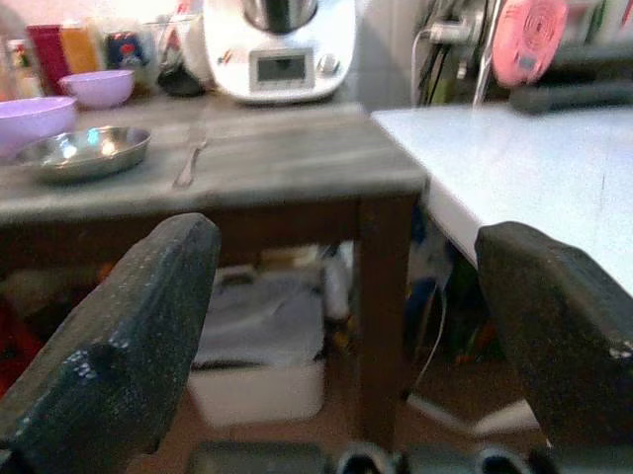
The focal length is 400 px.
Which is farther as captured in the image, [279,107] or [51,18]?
[51,18]

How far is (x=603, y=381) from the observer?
61 millimetres

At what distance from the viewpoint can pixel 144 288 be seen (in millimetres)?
68

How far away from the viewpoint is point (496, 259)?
0.094 meters

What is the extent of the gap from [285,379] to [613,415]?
2.922 feet

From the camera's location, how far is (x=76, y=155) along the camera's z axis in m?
0.516

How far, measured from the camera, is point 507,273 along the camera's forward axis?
88mm

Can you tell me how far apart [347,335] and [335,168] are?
26.40 inches

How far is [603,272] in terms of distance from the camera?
0.238 ft

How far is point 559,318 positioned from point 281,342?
0.817 m

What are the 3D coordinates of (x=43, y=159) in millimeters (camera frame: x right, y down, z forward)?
(-332, -88, 490)

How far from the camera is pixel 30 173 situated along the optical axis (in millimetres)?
446

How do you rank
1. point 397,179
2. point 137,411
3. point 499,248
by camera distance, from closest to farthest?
point 137,411 < point 499,248 < point 397,179

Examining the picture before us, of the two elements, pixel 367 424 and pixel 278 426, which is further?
pixel 278 426

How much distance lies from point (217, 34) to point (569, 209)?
681 millimetres

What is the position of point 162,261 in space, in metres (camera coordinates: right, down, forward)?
(-0.028, 0.006, 0.075)

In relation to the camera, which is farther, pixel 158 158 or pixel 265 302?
pixel 265 302

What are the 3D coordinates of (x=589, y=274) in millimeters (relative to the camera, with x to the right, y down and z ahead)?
(49, 8, 71)

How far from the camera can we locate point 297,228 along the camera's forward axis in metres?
0.443

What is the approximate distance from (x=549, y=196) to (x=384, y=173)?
157mm

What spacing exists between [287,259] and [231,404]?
37.4 centimetres

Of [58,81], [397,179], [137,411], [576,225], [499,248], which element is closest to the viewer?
[137,411]

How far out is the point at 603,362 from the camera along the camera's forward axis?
0.200 ft
